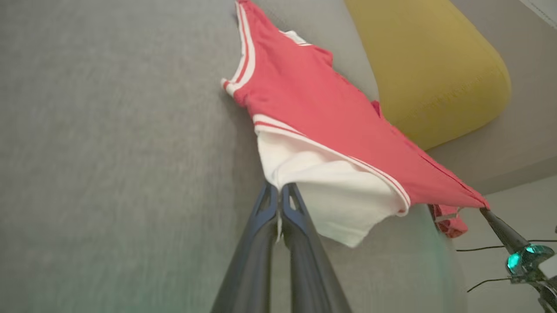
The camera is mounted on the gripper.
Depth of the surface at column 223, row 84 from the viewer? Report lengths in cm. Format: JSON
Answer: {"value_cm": 18.4}
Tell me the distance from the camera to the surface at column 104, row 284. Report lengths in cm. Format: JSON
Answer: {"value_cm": 9.1}
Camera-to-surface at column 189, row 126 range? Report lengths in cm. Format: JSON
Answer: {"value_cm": 14.9}
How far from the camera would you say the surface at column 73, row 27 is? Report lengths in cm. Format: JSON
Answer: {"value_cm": 12.4}
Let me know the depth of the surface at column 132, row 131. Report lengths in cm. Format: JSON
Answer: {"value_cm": 12.3}
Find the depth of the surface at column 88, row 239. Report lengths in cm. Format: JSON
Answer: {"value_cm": 9.3}
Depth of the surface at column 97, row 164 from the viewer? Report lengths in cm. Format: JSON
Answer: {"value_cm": 10.6}
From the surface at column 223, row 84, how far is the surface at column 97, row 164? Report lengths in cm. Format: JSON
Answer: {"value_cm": 11.4}
